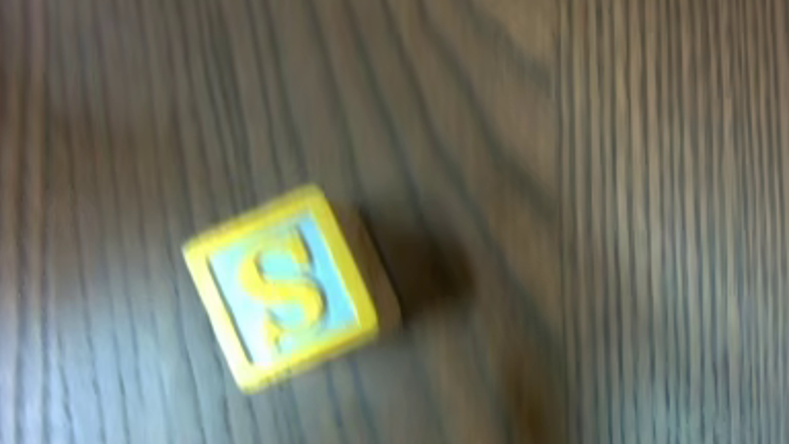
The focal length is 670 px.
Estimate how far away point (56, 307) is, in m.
0.157
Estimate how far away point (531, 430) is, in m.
0.154
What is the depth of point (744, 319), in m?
0.154
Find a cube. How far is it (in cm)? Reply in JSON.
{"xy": [286, 268], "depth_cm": 12.4}
